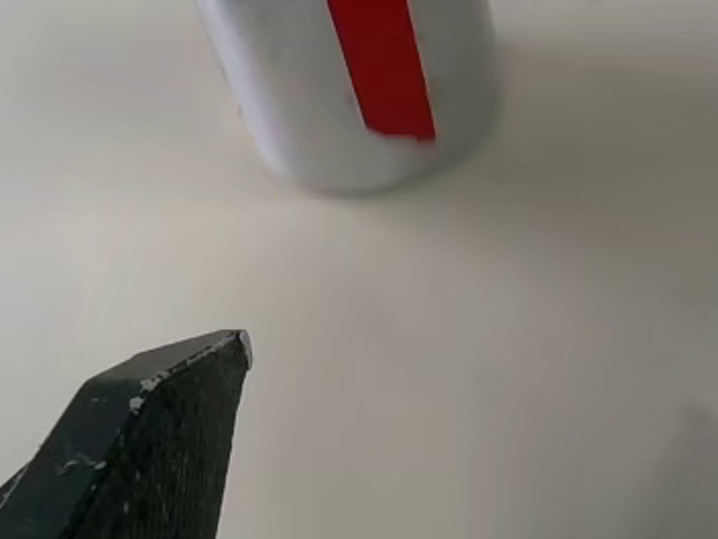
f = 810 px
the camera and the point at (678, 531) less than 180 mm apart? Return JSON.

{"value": true}

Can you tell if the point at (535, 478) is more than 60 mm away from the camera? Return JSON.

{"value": true}

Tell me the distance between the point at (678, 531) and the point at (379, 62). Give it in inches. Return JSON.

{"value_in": 3.3}

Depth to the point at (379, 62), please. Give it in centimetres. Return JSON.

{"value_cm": 13.1}

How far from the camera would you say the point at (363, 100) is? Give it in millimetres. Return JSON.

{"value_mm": 136}

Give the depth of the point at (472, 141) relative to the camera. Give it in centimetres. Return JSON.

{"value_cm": 15.2}

